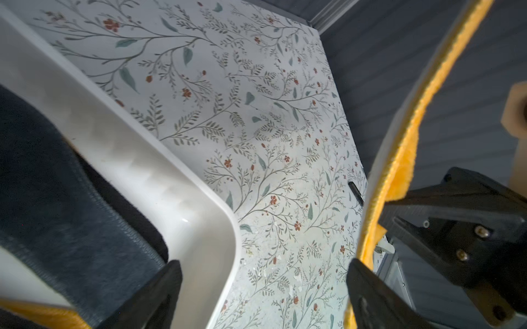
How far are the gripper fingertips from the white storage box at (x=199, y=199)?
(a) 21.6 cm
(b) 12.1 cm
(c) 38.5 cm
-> b
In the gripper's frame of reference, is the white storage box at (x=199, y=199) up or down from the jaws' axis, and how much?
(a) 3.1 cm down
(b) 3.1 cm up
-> a
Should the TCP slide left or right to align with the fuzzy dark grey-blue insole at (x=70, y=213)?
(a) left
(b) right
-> a
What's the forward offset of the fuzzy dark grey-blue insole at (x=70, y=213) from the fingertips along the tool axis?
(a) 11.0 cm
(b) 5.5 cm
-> b
